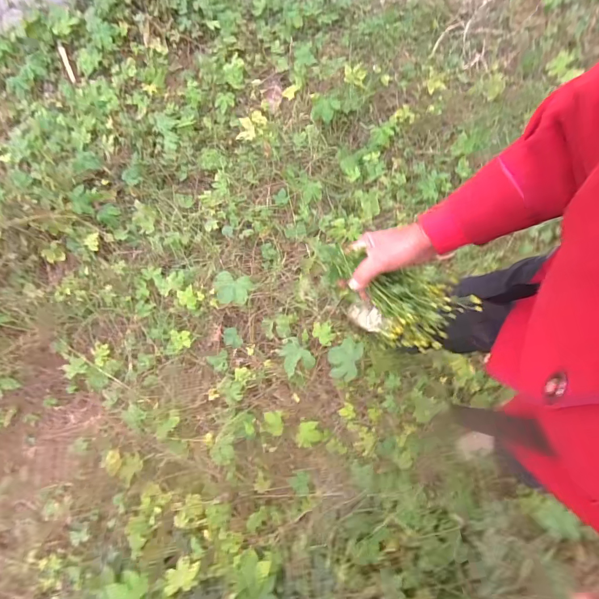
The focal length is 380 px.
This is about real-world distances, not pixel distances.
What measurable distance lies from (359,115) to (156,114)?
69.1cm

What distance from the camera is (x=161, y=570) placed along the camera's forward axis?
0.87 metres

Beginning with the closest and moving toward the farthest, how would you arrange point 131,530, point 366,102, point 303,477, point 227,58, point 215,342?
point 131,530, point 303,477, point 215,342, point 366,102, point 227,58

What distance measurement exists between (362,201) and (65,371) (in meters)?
1.01

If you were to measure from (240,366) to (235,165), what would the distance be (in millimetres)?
638

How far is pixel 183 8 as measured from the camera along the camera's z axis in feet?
4.70

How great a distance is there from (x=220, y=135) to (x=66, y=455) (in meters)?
1.10

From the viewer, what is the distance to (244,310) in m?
1.18

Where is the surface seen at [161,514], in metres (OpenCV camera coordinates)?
(-0.317, 0.493, 0.884)

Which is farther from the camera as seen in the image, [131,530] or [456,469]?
[456,469]

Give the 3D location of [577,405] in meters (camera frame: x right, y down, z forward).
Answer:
(0.181, 0.069, 0.250)

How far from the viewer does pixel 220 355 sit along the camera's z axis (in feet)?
3.60

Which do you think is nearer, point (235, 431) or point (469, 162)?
point (235, 431)

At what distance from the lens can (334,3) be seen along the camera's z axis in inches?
59.29

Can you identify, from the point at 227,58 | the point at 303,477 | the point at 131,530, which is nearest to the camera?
the point at 131,530

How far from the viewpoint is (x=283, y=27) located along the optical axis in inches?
58.21

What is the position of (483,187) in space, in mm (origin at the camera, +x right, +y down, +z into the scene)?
(205, -125, 428)

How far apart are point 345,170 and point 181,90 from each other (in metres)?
0.70

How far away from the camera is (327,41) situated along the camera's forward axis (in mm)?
1459

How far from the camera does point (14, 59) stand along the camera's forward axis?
1454 mm

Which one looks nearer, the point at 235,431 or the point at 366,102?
the point at 235,431

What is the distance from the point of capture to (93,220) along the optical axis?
3.940 ft

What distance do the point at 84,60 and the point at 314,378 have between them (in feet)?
4.55
